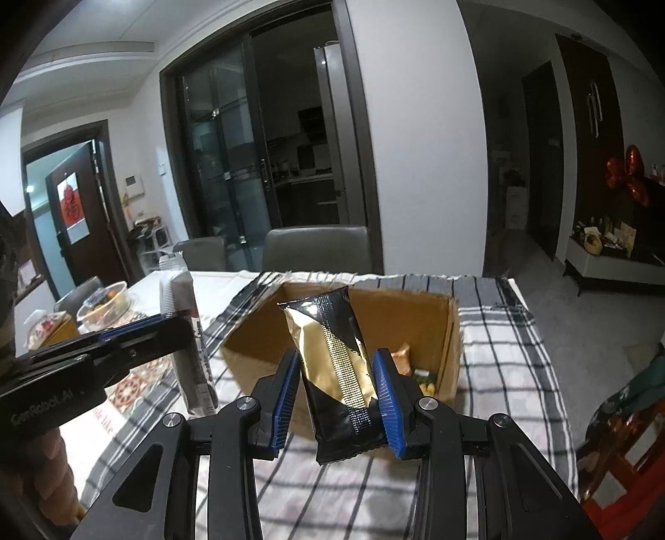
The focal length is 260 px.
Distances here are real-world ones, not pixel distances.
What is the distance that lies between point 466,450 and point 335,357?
71mm

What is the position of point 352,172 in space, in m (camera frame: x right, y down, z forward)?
(0.097, -0.673, 1.408)

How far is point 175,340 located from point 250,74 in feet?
5.984

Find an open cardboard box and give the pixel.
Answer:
(451, 332)

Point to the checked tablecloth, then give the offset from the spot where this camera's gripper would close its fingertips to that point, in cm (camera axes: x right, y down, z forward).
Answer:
(507, 357), offset (28.6, 8.4, 21.9)

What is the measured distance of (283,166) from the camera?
3646 mm

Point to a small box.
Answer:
[50, 328]

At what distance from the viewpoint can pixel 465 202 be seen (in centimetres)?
116.9

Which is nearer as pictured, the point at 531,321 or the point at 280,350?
the point at 280,350

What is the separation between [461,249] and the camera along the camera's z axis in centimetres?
130.3

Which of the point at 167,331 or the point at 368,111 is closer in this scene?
the point at 167,331

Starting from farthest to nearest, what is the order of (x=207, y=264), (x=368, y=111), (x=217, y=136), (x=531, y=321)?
1. (x=217, y=136)
2. (x=368, y=111)
3. (x=207, y=264)
4. (x=531, y=321)

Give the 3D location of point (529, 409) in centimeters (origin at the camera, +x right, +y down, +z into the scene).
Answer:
(27.3, 17.5, 25.4)

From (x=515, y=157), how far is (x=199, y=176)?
355.8 centimetres

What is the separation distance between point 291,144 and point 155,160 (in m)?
2.282

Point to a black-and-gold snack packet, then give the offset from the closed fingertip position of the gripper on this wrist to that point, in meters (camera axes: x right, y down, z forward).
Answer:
(333,357), offset (-0.003, -0.003, -0.013)

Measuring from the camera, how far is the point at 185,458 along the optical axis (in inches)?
2.17

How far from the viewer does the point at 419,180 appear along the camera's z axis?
1.192 m

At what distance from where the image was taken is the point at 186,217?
1810 mm

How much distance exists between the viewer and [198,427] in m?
0.068

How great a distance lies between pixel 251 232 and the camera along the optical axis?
6.017 ft
